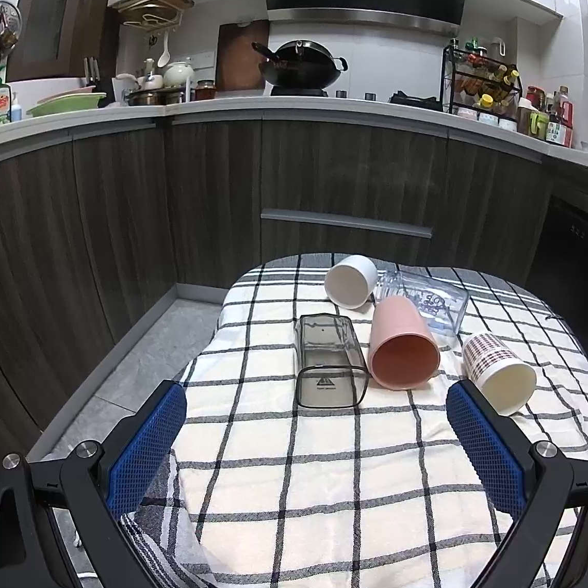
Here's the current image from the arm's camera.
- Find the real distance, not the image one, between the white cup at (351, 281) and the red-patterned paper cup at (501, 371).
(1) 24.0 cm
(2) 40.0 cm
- 1
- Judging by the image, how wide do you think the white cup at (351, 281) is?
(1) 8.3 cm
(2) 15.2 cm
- 1
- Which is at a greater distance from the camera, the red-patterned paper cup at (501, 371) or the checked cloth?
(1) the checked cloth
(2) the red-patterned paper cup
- 2
